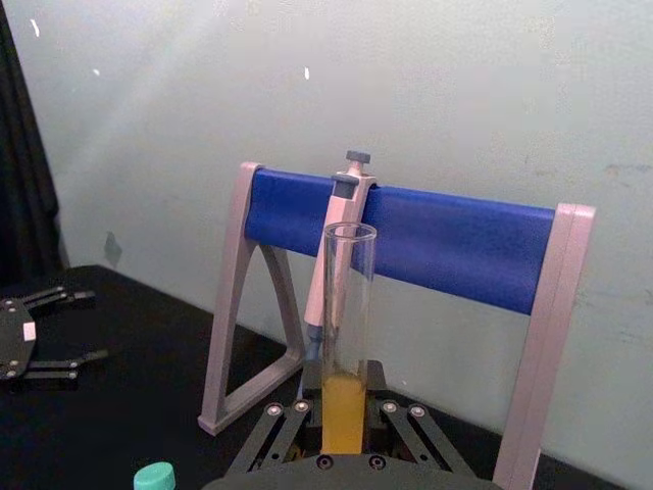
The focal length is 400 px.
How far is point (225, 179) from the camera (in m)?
0.57
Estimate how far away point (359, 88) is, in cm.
41.5
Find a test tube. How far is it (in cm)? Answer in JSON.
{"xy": [337, 408], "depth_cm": 13.9}
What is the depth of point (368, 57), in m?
0.40
